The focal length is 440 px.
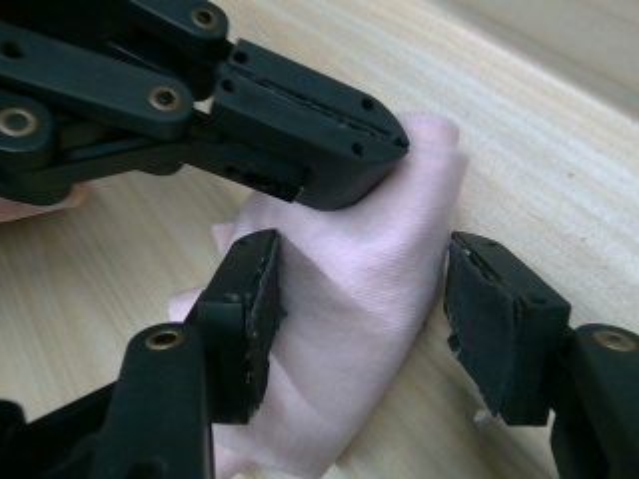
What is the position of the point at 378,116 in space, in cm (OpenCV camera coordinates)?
(1.1, -2.3, 8.1)

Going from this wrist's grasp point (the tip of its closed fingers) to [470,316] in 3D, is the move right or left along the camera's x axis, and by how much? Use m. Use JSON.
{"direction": "right", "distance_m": 0.017}

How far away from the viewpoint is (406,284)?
86 millimetres

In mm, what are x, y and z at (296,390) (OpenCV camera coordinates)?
(-5, 31, 88)

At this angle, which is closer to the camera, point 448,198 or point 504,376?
point 504,376

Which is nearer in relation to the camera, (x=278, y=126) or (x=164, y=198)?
(x=278, y=126)

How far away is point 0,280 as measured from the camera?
0.532 ft

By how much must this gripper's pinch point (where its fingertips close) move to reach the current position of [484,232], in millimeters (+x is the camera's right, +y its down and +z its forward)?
(33, -8, 3)

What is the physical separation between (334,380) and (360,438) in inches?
1.24

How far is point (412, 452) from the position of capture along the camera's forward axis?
104 mm

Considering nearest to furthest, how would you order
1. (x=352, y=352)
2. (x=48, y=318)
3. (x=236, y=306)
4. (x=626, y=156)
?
(x=236, y=306), (x=352, y=352), (x=626, y=156), (x=48, y=318)

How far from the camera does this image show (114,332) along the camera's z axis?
0.140 m

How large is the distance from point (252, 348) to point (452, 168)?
5.3cm

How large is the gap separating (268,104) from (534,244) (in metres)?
0.076

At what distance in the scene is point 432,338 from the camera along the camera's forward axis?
111mm

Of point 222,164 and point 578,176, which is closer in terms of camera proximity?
point 222,164

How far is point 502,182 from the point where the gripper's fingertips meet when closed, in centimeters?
4.6

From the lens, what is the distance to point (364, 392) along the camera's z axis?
0.087m

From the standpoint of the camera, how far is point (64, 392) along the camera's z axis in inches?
5.46

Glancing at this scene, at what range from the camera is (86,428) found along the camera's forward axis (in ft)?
0.193

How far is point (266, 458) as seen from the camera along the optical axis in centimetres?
8.7

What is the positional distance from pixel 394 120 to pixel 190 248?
0.280ft

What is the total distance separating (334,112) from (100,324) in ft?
0.363

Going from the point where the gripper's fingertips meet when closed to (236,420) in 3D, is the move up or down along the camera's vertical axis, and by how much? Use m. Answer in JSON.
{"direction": "down", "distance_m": 0.022}

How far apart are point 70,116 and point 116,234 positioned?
84 millimetres

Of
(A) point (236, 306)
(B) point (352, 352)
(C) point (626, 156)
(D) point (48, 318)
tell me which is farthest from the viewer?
(D) point (48, 318)

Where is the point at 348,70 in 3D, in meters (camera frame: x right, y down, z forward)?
(0.010, -0.057, 0.145)
